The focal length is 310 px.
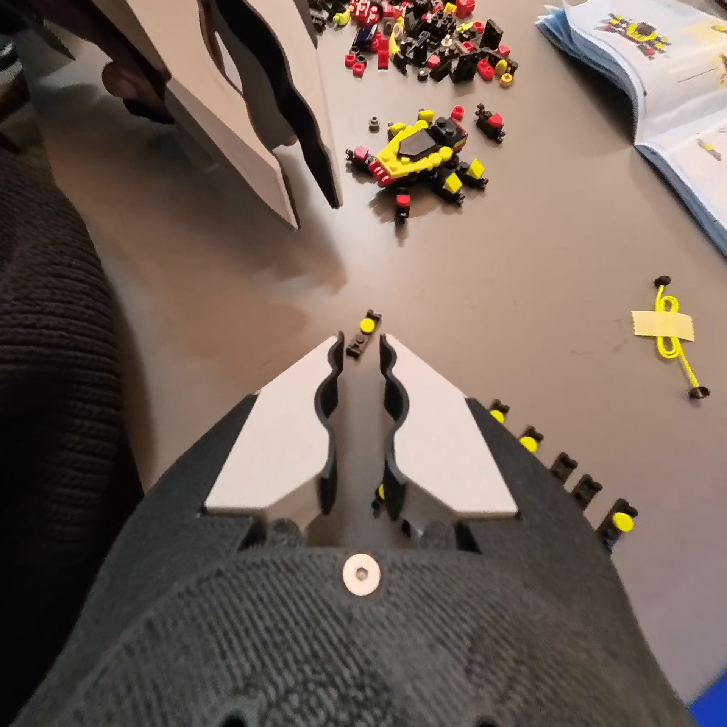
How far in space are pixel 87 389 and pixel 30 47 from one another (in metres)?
0.28

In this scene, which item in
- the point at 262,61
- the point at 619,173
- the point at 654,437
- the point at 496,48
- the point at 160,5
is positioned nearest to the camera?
the point at 160,5

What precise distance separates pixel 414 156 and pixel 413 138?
0.01m

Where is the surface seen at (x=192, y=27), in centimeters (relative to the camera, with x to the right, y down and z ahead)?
(-6.2, -12.2, 11.0)

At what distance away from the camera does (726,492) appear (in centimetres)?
15.7

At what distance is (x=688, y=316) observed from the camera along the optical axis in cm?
17.8

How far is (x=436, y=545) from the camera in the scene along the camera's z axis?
5.7 cm

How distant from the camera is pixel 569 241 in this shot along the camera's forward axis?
0.19 m

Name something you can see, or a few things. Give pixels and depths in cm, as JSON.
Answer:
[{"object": "booklet", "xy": [649, 78], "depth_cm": 19.9}, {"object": "yellow round tile", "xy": [367, 325], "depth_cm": 17.0}]

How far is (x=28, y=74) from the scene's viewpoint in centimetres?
21.4

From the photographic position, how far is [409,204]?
0.644 feet

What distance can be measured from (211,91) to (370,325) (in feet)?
0.38

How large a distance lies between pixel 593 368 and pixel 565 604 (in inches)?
6.31

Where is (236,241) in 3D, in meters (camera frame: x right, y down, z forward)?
(-0.078, -0.075, 0.187)

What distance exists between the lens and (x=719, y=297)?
0.18 metres

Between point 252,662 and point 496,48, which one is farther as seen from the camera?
point 496,48

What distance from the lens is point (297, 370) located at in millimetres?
105

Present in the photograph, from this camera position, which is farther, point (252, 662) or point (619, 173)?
point (619, 173)
